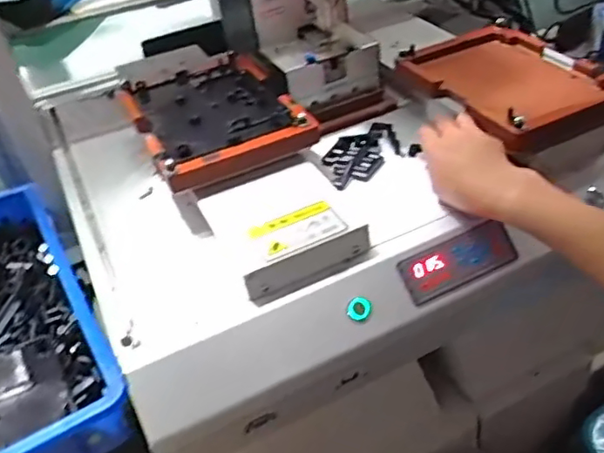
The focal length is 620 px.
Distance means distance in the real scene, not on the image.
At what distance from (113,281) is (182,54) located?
0.38 meters

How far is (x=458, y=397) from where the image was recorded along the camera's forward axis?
791mm

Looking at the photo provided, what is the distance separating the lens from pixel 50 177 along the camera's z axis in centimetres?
75.5

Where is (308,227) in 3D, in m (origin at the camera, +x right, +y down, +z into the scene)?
(0.006, 0.001, 0.548)

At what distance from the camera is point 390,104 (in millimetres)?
733

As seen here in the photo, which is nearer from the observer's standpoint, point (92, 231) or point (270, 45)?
point (92, 231)

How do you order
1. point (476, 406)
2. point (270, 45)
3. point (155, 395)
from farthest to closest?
point (476, 406)
point (270, 45)
point (155, 395)

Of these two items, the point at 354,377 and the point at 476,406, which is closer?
the point at 354,377

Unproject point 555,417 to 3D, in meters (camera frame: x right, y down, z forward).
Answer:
(0.364, 0.275, 0.871)

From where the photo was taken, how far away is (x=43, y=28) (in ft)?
5.01

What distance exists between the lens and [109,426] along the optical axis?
1.923 feet

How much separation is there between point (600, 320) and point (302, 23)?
1.766ft

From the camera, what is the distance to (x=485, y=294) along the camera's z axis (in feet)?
1.84

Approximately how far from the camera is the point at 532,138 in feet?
1.88

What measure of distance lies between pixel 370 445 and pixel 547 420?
27.3 cm

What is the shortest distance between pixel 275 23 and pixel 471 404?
0.54 metres

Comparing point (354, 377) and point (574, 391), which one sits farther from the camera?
point (574, 391)

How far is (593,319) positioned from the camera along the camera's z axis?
0.79 meters

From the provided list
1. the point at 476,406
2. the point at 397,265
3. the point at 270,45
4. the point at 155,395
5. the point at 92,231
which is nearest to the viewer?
the point at 155,395

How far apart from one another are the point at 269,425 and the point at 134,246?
0.703 feet

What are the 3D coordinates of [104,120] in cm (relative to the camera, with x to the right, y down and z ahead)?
(-26.0, -13.9, 83.0)

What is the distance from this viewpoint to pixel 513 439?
0.86m

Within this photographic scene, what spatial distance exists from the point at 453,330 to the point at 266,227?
0.21 m
